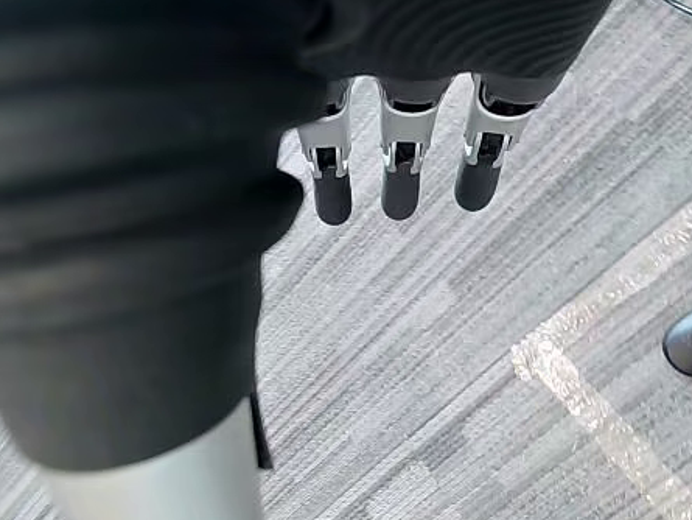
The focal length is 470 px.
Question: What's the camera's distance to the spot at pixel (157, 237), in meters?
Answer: The depth is 0.053 meters.

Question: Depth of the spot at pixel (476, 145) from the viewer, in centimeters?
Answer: About 14.2 centimeters.

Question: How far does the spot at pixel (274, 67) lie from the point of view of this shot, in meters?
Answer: Estimated at 0.052 meters.

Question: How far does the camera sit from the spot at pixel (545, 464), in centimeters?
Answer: It's roughly 54.4 centimeters from the lens.

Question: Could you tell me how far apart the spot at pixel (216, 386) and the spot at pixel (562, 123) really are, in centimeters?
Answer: Straight line: 56.0 centimeters.

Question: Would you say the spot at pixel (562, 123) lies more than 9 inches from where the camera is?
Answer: Yep.

